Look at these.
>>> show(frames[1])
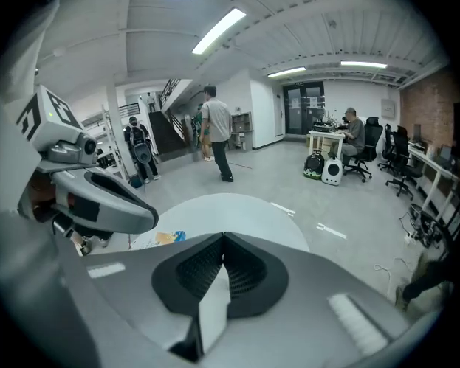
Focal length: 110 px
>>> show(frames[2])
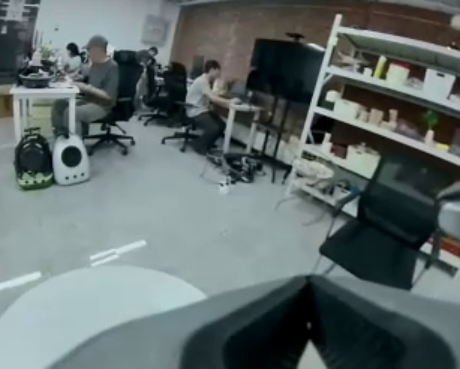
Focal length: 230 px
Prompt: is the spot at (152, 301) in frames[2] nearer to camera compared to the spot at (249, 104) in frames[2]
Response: yes

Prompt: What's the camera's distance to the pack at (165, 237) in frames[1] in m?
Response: It's about 0.26 m away.

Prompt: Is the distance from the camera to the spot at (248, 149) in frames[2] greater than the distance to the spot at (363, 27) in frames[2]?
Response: yes

